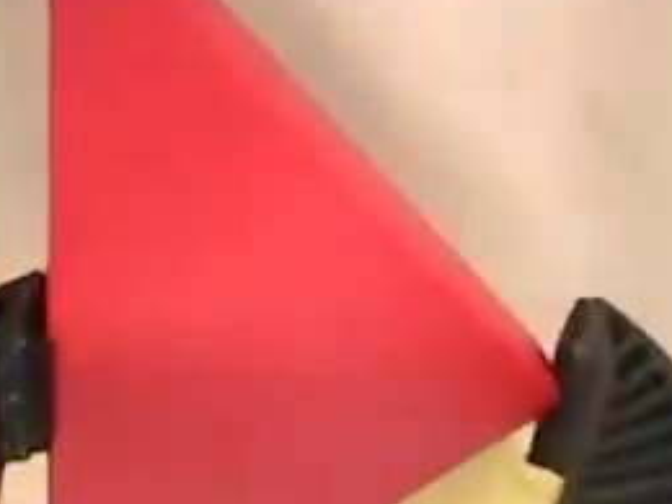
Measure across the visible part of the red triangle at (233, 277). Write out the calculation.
Physical size ~ 4.1 cm
Edge pixels: (47, 279), (473, 276)
Size in pixels = sqrt((473 - 47)**2 + (279 - 276)**2) = 426 px
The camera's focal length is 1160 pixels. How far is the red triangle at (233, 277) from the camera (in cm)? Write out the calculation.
Distance = focal length * physical size / size in pixels = 1160 * 4.1 / 426 = 11.2 cm
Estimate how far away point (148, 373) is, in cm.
11.6
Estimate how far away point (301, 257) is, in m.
0.11
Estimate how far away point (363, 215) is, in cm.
10.7
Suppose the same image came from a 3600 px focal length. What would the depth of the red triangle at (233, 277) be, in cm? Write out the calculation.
Distance = focal length * physical size / size in pixels = 3600 * 4.1 / 426 = 34.6 cm
